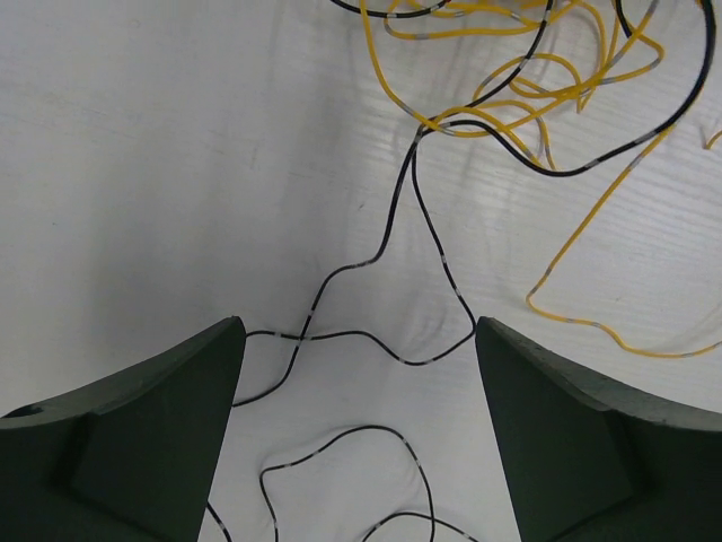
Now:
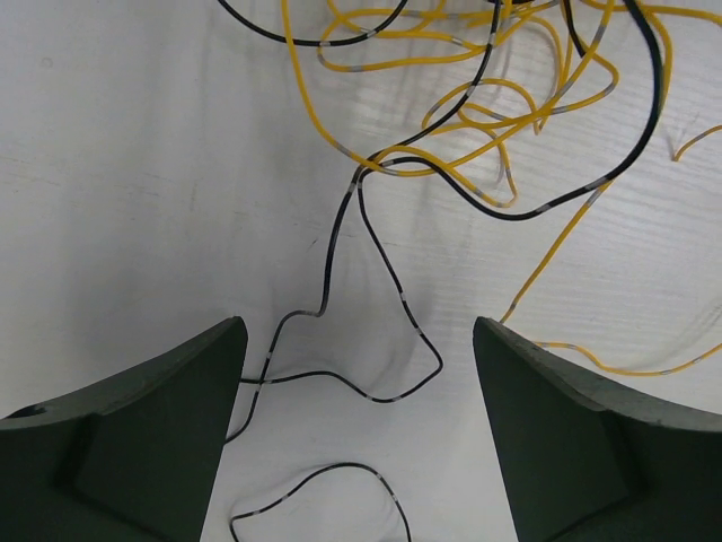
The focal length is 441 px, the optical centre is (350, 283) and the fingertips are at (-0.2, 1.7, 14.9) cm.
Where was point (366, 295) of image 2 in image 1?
[409, 257]
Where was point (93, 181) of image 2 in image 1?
[163, 136]
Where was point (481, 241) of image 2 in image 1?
[519, 209]
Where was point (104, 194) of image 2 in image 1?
[172, 150]
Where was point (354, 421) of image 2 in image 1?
[386, 383]
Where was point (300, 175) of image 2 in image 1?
[353, 141]
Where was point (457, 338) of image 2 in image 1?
[492, 302]
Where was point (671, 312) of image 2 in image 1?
[695, 298]
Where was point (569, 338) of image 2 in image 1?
[595, 316]
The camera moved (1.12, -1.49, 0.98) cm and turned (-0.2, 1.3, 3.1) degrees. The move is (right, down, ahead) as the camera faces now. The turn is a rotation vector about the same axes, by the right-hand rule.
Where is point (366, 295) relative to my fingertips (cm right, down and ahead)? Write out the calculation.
Same point in image 1: (409, 257)
Lens distortion: small
Without the rotation = (409, 257) rotated by (0.2, -1.3, -3.1) degrees = (397, 253)
Shift in y = 253 - 295 = -42 px
Pixels from centre = 253 - 283 = -30 px
Depth = (focal length × move down - pixels from centre × move ahead) / shift = (441 × (-1.49) - (-30) × 0.98) / (-42) = (-657.09 - (-29.4)) / (-42) = -627.69 / (-42) = 14.9 cm
Right of the camera = (x - centre x) × depth / focal length = (366 - 350) × 14.9 / 441 = 0.5 cm
Down from the camera = (y - centre y) × depth / focal length = (295 - 283) × 14.9 / 441 = 0.4 cm
From the fingertips = (right, down, depth) - fingertips = (0.5, 0.4, 14.9) - (-0.2, 1.7, 14.9) = (0.7, -1.3, 0.0) cm
Between the fingers? maybe
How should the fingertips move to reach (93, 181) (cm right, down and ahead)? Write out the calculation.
Same point in image 1: (163, 136)
Lens distortion: small
Without the rotation = (163, 136) rotated by (0.2, -1.3, -3.1) degrees = (143, 144)
Shift in x = 143 - 93 = 50 px
Pixels from centre = 143 - 350 = -207 px
Depth = (focal length × move right - pixels from centre × move ahead) / shift = (441 × 1.12 - (-207) × 0.98) / 50 = (493.92 - (-202.86)) / 50 = 696.78 / 50 = 13.9 cm
Right of the camera = (x - centre x) × depth / focal length = (93 - 350) × 13.9 / 441 = -8.1 cm
Down from the camera = (y - centre y) × depth / focal length = (181 - 283) × 13.9 / 441 = -3.2 cm
From the fingertips = (right, down, depth) - fingertips = (-8.1, -3.2, 13.9) - (-0.2, 1.7, 14.9) = (-7.9, -4.9, -1.0) cm
Between the fingers? no
